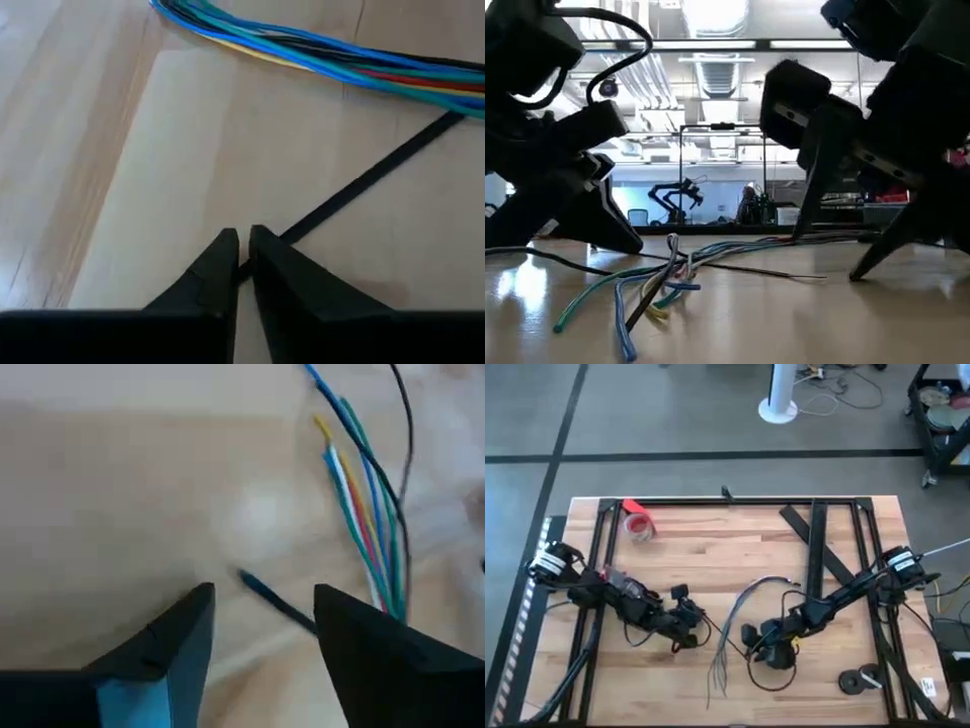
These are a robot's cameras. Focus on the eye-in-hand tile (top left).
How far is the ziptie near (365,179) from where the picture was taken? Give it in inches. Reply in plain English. The ziptie near (365,179) sits 5.0 inches from the camera.
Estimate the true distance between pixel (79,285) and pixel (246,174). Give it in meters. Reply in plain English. Pixel (79,285) and pixel (246,174) are 0.086 meters apart.
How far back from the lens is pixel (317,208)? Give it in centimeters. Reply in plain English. The estimated depth of pixel (317,208) from the camera is 12.6 centimeters.
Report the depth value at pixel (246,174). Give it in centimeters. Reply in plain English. The camera is separated from pixel (246,174) by 13.8 centimeters.
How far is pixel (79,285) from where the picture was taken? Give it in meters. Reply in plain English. Pixel (79,285) sits 0.134 meters from the camera.
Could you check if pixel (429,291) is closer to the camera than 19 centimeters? Yes.
